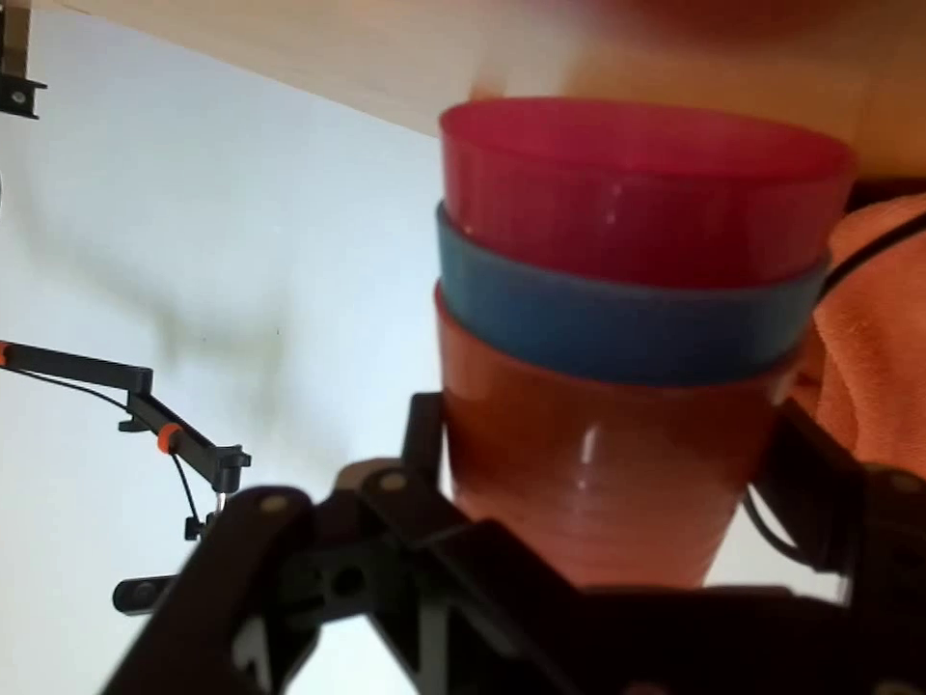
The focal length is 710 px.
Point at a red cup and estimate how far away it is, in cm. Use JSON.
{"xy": [666, 196], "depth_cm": 9.9}
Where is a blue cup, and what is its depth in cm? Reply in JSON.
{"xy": [597, 329], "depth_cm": 11.1}
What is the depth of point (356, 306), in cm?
77.2
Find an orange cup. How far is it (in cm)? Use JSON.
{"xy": [610, 466], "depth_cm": 12.3}
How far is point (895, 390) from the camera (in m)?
0.301
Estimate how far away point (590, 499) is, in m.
0.128
